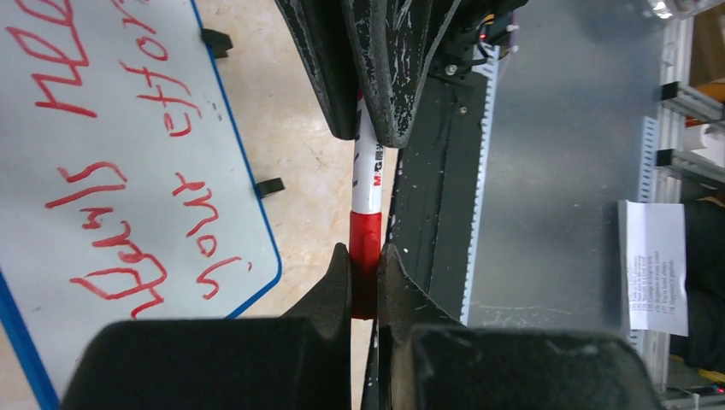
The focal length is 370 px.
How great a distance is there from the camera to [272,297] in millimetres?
379

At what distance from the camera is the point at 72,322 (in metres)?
0.179

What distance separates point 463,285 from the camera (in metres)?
0.476

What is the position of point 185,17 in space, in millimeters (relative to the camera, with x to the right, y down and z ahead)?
(-156, -160, 311)

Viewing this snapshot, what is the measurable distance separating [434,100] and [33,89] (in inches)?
15.20

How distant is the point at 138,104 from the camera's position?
247 mm

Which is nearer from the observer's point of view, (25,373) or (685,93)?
(25,373)

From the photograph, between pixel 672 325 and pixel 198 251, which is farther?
pixel 672 325

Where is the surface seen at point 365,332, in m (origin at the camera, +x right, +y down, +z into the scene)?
(-0.001, 0.031, 0.088)

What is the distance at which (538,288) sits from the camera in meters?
0.533

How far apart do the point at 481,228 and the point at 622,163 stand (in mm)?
330

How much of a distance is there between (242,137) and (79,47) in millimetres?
162

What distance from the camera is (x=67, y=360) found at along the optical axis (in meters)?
0.173

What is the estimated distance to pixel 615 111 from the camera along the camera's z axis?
24.46 inches

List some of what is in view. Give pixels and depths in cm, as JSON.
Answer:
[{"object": "marker", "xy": [369, 170], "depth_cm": 11.6}, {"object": "red cap", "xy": [365, 243], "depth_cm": 12.3}]

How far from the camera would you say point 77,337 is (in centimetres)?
17.9

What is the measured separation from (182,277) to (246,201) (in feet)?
0.335

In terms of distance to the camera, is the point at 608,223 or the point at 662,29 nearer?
the point at 608,223
